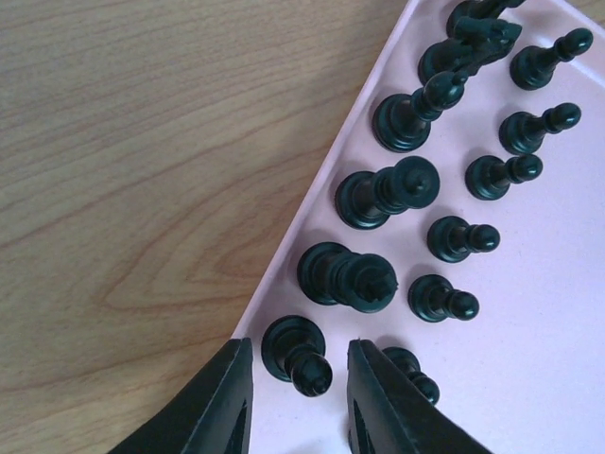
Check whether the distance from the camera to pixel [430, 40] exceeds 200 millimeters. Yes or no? no
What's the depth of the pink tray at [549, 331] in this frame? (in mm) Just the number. 133
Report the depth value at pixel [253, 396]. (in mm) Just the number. 111
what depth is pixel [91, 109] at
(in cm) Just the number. 11.0
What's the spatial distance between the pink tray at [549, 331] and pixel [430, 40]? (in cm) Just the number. 11.3
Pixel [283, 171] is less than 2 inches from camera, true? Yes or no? no
